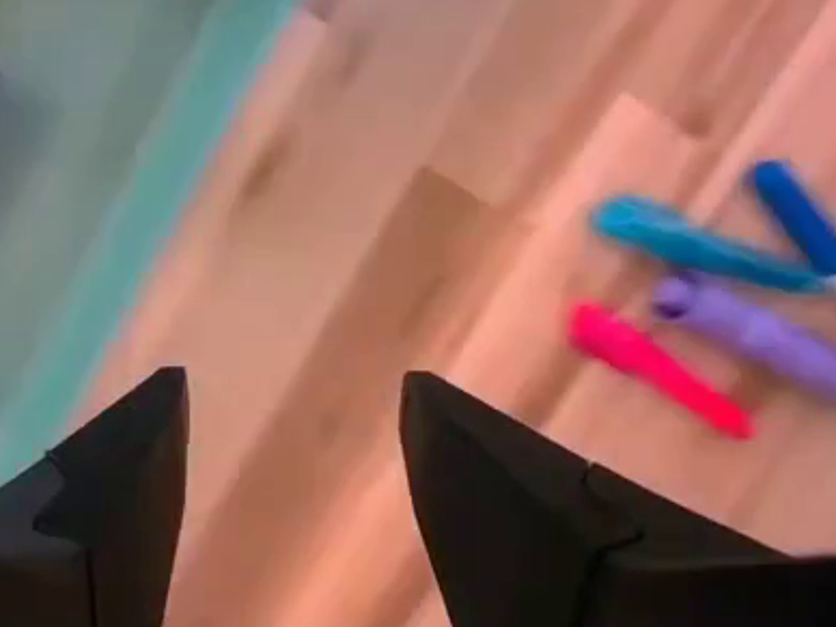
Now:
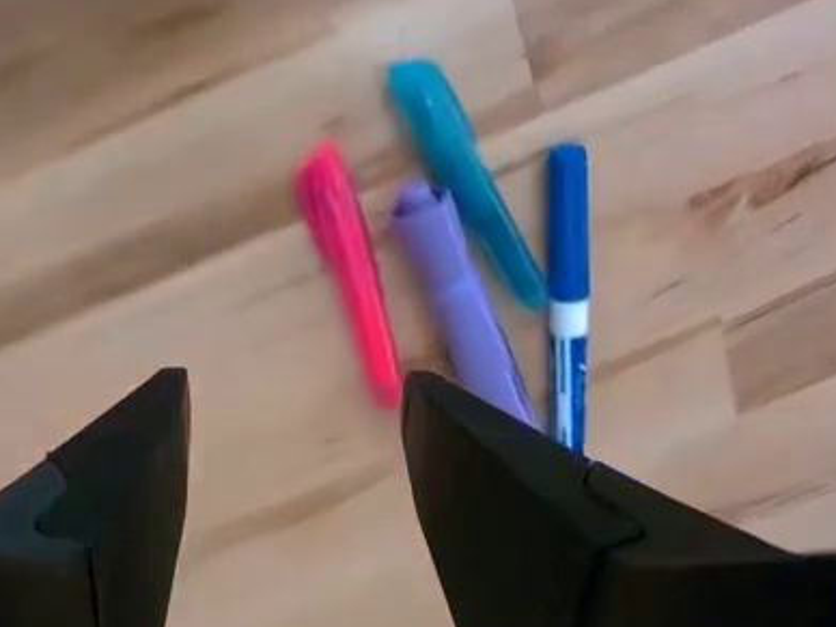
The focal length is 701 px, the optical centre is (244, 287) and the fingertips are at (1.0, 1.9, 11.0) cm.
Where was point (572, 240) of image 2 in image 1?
[812, 228]
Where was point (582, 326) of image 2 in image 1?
out of view
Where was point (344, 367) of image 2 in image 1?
[689, 431]
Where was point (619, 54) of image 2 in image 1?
[757, 69]
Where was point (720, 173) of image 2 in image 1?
out of view
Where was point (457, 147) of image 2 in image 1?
[675, 234]
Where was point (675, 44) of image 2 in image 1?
[793, 31]
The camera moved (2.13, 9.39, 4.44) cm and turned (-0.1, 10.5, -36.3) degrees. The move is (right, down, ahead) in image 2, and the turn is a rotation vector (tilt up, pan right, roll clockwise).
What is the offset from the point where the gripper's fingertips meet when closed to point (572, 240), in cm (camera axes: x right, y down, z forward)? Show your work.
In image 1: (812, 228)
Lens distortion: small
Without the rotation = (812, 228) rotated by (0.1, -10.5, 36.3) degrees = (568, 506)
Disparity in y = 506 − 240 = 266 px
Pixels from centre = 506 − 287 = 219 px
Depth = (focal length × move down − pixels from centre × move ahead) / disparity = (701 × 9.39 − 219 × 4.44) / 266 = (6582.39 − 972.36) / 266 = 5610.03 / 266 = 21.1 cm
Right of the camera = (x − centre x) × depth / focal length = (572 − 244) × 21.1 / 701 = 9.9 cm
Down from the camera = (y − centre y) × depth / focal length = (240 − 287) × 21.1 / 701 = -1.4 cm
From the fingertips = (right, down, depth) − fingertips = (9.9, -1.4, 21.1) − (1.0, 1.9, 11.0) = (8.9, -3.3, 10.1) cm
Between the fingers? no
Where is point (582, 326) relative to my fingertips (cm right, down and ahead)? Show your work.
In image 1: out of view, so can't triangulate
Depth ≈ 22.0 cm
Right of the camera = (x − centre x) × depth / focal length = (582 − 244) × 22.0 / 701 = 10.6 cm
Down from the camera = (y − centre y) × depth / focal length = (326 − 287) × 22.0 / 701 = 1.2 cm
From the fingertips = (right, down, depth) − fingertips = (10.6, 1.2, 22.0) − (1.0, 1.9, 11.0) = (9.6, -0.7, 11.0) cm
Between the fingers? no
